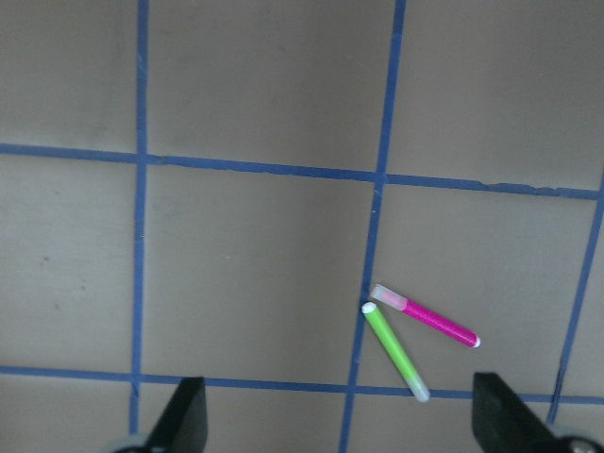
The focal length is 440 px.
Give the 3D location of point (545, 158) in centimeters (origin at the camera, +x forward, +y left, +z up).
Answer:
(45.0, -24.8, 7.0)

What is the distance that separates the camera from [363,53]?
42.1 cm

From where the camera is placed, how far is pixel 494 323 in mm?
487

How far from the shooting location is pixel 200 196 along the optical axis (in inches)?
17.45

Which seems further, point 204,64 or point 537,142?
point 537,142

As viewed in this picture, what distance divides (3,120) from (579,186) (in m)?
0.582

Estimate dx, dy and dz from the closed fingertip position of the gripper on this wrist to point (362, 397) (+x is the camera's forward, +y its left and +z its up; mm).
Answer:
(340, -55, -138)

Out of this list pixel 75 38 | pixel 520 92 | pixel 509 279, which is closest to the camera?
pixel 75 38

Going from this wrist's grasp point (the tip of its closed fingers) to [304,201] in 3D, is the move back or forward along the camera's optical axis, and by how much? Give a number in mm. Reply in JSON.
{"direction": "forward", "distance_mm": 289}

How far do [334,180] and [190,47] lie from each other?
18.7cm

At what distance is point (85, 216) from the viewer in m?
0.442

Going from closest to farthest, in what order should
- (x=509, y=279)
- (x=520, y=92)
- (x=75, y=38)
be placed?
(x=75, y=38)
(x=520, y=92)
(x=509, y=279)

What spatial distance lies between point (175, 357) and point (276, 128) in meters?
0.269

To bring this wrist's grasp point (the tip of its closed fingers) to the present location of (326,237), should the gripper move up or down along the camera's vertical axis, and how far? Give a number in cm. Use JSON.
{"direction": "up", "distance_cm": 4.6}

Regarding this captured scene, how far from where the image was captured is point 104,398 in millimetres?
486

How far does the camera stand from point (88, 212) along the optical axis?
44.2cm

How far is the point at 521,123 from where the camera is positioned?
0.442 metres

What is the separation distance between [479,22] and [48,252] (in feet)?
1.591

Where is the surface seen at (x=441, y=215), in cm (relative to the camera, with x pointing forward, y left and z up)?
(45.8, -14.3, 1.1)

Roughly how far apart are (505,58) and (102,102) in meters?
0.392

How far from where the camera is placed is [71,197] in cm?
43.8

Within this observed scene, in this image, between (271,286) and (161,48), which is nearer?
(161,48)

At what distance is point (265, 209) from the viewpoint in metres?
0.449

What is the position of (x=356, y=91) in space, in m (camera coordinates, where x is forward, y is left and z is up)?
(0.428, -0.051, 0.132)

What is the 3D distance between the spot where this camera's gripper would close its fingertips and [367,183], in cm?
31.0

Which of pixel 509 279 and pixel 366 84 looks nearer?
pixel 366 84

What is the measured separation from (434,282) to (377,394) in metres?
0.144
